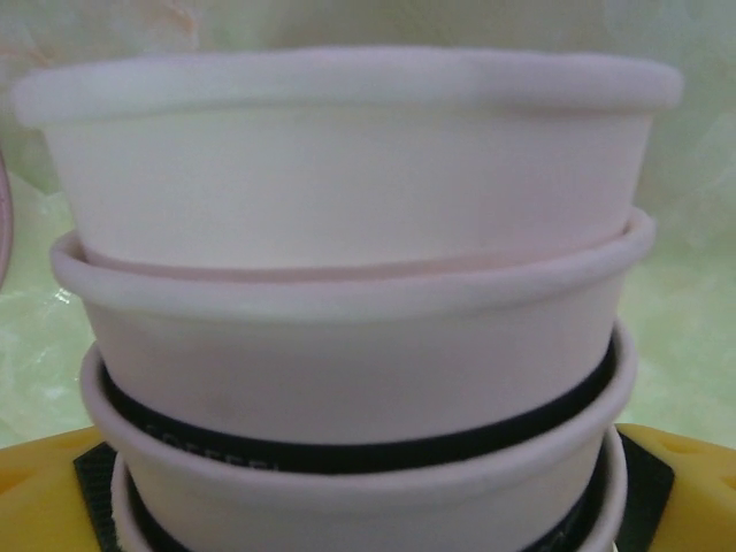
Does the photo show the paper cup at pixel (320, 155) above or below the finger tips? above
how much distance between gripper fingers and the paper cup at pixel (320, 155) 6.7 cm
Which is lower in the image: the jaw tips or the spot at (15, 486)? the spot at (15, 486)
